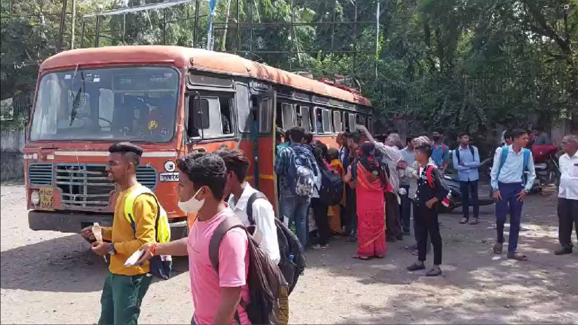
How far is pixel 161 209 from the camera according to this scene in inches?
144

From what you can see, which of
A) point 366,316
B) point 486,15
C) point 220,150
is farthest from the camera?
point 486,15

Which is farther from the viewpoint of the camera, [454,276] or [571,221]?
[571,221]

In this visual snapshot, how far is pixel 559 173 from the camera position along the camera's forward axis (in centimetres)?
1470

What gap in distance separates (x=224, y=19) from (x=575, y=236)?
15.4m

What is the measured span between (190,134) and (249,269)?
4.44m

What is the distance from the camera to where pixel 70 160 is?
6609 millimetres

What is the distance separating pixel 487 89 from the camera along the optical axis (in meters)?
17.4

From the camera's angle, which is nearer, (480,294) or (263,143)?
(480,294)

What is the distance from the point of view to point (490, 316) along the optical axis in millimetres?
5355

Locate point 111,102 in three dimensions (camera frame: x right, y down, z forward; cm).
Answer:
(-219, -74, 668)

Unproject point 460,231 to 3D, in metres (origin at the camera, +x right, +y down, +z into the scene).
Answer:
(3.11, 1.25, 9.84)

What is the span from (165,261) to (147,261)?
0.49 ft

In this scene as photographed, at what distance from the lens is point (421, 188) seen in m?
6.63

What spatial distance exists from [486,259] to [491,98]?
11.0 metres

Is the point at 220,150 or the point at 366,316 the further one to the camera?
the point at 366,316

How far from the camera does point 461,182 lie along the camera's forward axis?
1030cm

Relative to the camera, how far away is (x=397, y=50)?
75.9 ft

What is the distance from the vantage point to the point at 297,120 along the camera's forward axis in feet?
33.4

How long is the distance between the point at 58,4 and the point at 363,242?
823 cm

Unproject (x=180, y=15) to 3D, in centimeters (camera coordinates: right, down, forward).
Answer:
(-401, -543, 2000)

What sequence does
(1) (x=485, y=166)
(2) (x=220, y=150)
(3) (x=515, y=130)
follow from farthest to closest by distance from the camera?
(1) (x=485, y=166) > (3) (x=515, y=130) > (2) (x=220, y=150)

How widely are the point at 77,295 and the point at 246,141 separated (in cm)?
319
